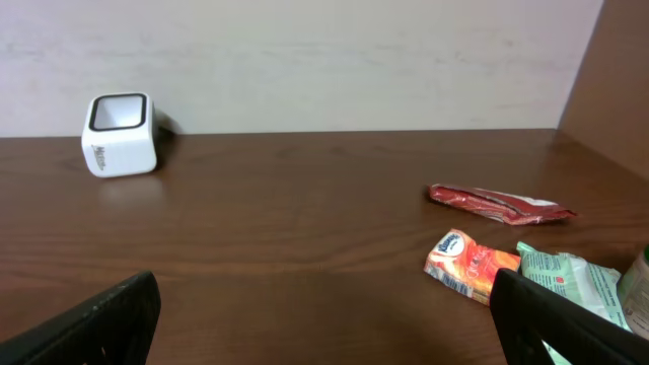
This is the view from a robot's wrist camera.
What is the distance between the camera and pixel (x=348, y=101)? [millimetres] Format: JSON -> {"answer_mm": 602}
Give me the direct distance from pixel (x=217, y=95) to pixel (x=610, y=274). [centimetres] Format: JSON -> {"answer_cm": 57.1}
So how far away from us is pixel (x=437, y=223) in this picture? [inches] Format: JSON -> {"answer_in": 15.6}
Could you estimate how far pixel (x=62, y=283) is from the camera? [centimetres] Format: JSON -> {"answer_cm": 30.6}
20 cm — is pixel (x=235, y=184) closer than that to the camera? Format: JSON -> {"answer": false}
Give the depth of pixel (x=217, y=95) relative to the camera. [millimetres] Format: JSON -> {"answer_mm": 573}
